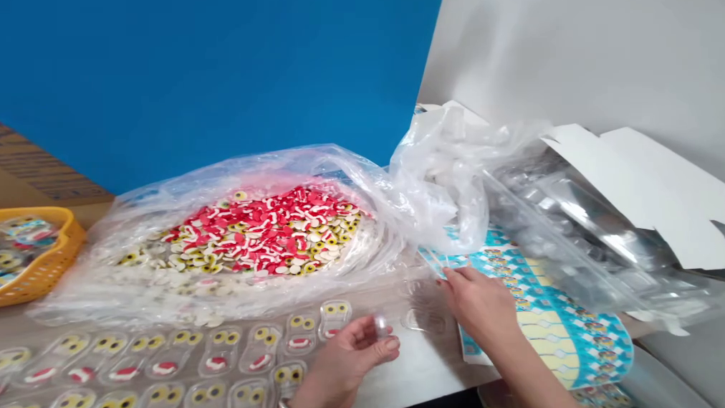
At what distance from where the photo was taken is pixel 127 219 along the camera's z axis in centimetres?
43.0

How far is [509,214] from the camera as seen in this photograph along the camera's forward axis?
1.586ft

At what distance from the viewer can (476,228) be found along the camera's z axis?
0.483m

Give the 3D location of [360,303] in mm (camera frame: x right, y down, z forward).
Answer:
(-4, 237, 375)

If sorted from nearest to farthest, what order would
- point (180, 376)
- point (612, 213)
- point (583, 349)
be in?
point (180, 376) < point (583, 349) < point (612, 213)

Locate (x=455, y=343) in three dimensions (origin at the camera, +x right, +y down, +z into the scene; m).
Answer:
(0.149, 0.298, 0.318)

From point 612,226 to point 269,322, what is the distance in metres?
0.662

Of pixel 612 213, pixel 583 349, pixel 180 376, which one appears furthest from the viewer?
pixel 612 213

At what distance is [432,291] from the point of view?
38.7 centimetres

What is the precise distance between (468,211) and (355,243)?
0.941ft

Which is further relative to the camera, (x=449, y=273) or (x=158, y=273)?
(x=158, y=273)

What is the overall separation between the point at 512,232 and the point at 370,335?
16.33 inches

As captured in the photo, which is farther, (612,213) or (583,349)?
(612,213)

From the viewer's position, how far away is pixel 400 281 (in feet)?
1.345

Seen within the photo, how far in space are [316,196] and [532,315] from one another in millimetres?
500

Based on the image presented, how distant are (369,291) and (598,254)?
1.482 ft

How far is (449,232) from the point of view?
20.18 inches

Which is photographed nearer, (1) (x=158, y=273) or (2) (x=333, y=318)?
(2) (x=333, y=318)

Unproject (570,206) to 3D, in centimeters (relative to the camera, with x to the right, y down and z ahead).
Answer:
(40.8, 0.9, 42.2)

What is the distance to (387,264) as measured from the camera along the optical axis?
0.367 meters

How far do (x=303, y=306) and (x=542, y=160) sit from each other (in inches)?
26.65

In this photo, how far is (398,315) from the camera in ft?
1.162

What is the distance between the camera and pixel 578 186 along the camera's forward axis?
1.442ft
